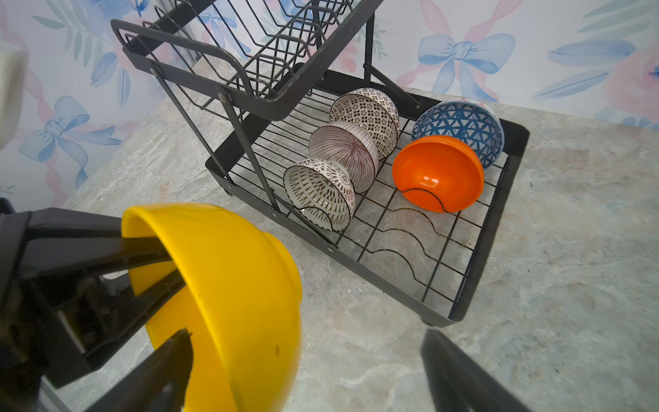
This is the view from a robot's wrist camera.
1. What's the straight distance from the spot at pixel <454, 102> over to the spot at pixel <52, 400> in millimeters? Answer in JSON.
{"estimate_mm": 667}
2. is the spot at pixel <471, 119> closer than 500 millimeters to the camera
Answer in JSON.
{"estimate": true}
3. Need depth of the spot at pixel <454, 102> from the camera. Measure in millimeters. Answer in JSON.
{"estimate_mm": 331}
4. At what distance from the camera does the spot at pixel <186, 350> appear in millimeters? Answer in JSON.
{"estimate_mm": 86}
5. How far is the spot at pixel <559, 325> from where the picture was taken in millimeters? Answer in JSON.
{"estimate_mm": 317}
